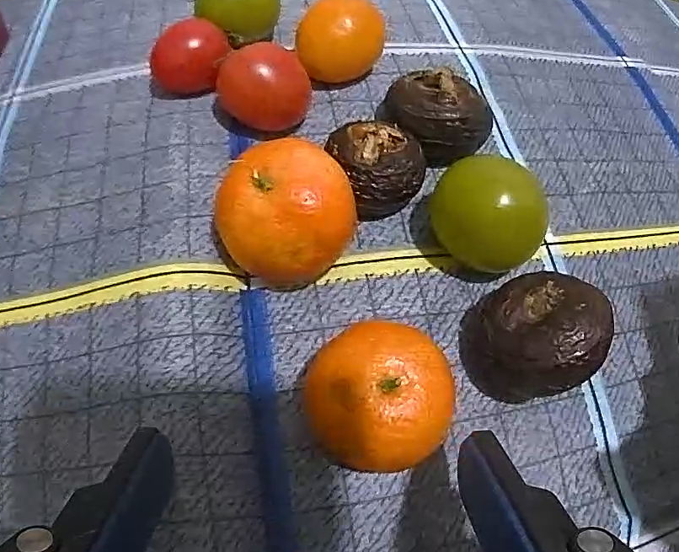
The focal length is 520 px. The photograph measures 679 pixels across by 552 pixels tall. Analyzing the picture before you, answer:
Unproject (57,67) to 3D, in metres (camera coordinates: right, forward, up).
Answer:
(-0.128, 0.198, 0.097)

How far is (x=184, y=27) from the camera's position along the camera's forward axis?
0.569 feet

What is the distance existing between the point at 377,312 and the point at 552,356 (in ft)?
0.18

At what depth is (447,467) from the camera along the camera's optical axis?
0.14 meters

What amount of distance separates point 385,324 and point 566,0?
265 millimetres

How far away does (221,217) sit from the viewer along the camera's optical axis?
0.14 meters

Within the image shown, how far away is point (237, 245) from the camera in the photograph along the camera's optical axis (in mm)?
140

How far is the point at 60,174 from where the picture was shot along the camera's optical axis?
16.9 centimetres

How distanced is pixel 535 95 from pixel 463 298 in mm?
115

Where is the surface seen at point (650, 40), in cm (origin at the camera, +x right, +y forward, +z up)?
(20.0, 26.2, 15.2)

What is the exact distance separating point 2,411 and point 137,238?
0.231ft

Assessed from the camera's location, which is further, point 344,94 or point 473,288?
point 344,94

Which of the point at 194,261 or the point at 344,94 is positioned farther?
the point at 344,94

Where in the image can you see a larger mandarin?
(283,210)

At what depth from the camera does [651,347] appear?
159 mm

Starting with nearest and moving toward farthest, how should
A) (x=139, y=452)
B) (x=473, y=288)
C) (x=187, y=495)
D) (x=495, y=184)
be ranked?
(x=139, y=452)
(x=187, y=495)
(x=495, y=184)
(x=473, y=288)

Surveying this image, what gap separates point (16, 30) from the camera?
0.21 meters

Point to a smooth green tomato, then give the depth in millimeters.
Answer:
(489,211), 141 millimeters

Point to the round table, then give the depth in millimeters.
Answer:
[41,200], 163 millimeters

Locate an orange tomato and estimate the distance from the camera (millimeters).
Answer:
(340, 36), 181 millimeters

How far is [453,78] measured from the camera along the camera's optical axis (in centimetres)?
17.6
